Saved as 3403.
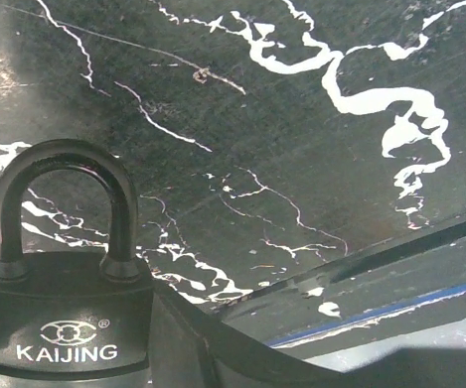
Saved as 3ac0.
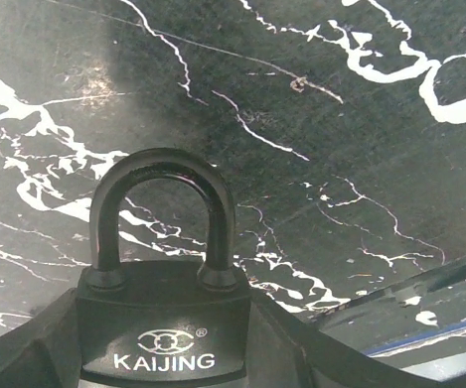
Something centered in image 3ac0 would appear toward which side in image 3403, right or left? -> left
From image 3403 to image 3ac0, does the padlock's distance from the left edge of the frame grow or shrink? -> grow
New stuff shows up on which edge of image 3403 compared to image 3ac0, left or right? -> right
